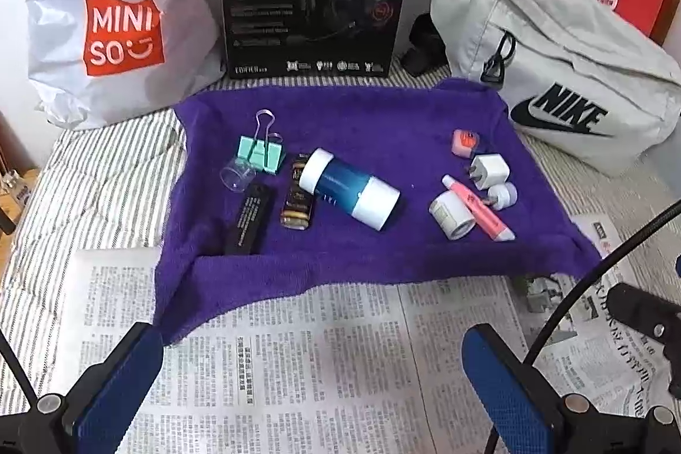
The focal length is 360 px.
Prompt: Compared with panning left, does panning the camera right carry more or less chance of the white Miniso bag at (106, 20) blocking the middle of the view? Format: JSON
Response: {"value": "less"}

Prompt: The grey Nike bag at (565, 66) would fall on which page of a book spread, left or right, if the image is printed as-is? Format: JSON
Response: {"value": "right"}

